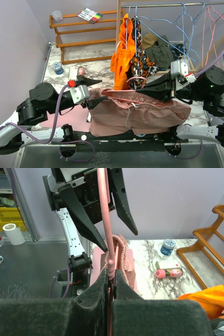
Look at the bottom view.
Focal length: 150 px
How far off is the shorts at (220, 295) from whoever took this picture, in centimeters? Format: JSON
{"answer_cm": 25.9}

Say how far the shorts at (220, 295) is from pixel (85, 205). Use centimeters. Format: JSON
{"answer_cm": 28.1}

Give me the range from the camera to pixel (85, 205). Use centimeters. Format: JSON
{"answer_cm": 25.2}

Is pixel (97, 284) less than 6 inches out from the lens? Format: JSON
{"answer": true}

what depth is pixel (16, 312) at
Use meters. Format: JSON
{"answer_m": 0.033}

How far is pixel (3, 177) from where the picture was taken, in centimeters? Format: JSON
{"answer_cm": 183.0}

